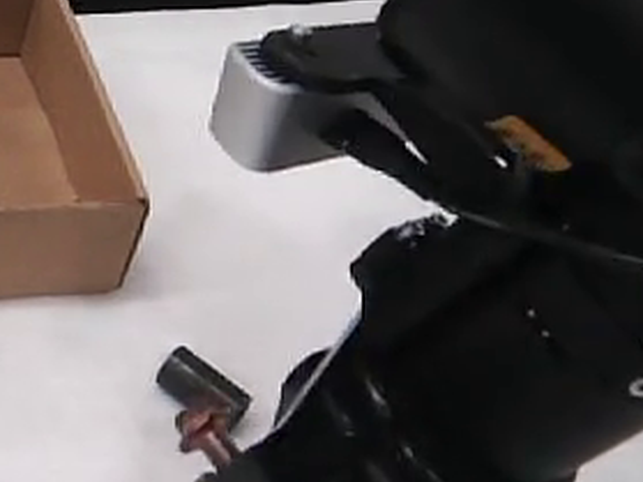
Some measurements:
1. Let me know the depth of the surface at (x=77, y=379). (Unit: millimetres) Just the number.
418
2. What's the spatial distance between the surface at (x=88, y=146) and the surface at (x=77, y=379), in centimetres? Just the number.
10.4
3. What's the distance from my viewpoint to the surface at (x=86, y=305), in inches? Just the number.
17.5
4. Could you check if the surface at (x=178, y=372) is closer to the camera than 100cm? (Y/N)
Y.
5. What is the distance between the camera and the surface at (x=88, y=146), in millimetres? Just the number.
467
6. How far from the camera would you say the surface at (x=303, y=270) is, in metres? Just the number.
0.504
